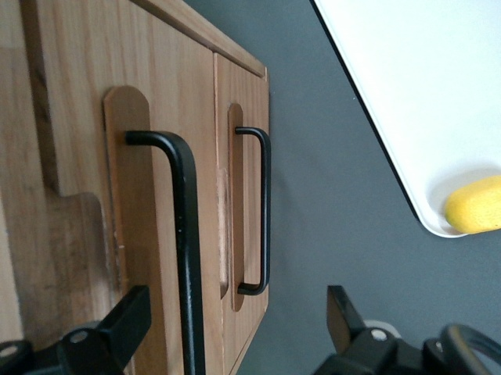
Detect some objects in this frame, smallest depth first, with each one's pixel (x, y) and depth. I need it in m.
1. wooden cabinet: [70, 251]; 0.122 m
2. yellow lemon: [474, 208]; 0.308 m
3. white tray: [427, 73]; 0.336 m

